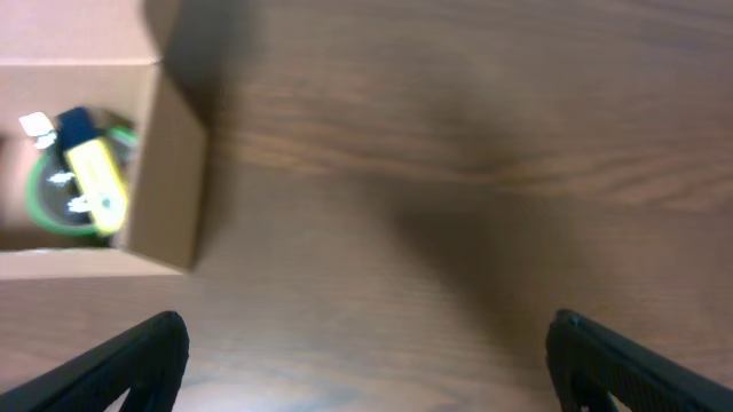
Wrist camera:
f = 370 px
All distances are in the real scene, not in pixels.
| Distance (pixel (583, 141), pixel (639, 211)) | 3.2 in |
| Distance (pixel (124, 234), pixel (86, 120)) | 4.6 in |
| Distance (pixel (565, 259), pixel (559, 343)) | 10.6 in |
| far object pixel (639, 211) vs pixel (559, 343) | Pixel (639, 211) |
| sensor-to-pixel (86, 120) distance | 10.8 in |
